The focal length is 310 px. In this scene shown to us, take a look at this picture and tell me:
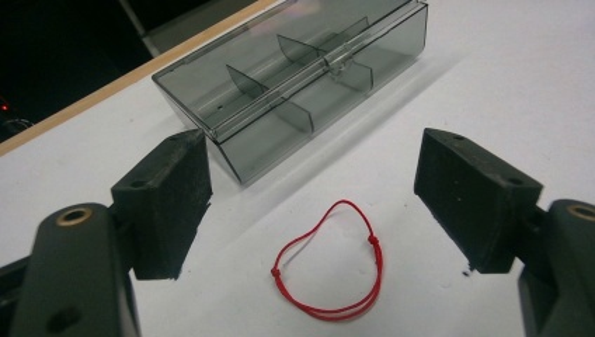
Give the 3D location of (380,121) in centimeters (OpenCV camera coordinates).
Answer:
(5.8, -3.3, 21.3)

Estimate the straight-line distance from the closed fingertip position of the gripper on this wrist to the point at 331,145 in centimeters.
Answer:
10.5

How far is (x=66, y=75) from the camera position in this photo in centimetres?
142.7

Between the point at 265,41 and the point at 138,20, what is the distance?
4.784 ft

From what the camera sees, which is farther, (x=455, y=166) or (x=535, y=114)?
(x=535, y=114)

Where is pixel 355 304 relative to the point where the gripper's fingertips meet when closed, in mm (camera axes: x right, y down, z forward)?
(21, 66, 29)

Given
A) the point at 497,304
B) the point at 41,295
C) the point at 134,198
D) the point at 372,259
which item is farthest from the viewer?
the point at 372,259

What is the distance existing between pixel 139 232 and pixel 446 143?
0.090m

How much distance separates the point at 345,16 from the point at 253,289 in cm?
26.9

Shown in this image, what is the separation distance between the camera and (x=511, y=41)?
0.775 feet

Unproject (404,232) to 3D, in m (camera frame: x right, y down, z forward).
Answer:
(0.054, 0.032, 0.154)

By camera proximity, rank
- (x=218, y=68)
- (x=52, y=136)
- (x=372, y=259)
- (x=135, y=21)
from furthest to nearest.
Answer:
1. (x=135, y=21)
2. (x=52, y=136)
3. (x=218, y=68)
4. (x=372, y=259)

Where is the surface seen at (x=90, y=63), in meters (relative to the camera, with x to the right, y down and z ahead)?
(-0.956, -0.484, 1.392)

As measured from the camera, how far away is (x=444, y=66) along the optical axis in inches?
9.32

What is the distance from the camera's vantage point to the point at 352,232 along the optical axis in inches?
6.36

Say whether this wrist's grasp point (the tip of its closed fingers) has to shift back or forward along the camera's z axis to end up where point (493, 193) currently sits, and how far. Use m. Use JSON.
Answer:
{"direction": "back", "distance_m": 0.032}

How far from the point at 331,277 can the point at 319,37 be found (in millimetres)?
251

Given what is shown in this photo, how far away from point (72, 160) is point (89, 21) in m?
1.373

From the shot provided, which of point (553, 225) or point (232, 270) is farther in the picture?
point (232, 270)

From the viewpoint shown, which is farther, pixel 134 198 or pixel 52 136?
pixel 52 136

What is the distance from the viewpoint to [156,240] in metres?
0.075

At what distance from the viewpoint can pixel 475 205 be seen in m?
0.082

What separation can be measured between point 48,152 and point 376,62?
1.070ft

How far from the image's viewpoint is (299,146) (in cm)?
21.6

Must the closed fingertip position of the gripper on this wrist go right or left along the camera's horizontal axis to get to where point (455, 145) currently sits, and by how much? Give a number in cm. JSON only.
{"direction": "right", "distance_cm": 4.4}

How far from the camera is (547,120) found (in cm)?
17.8

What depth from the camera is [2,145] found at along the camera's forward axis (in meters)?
0.392
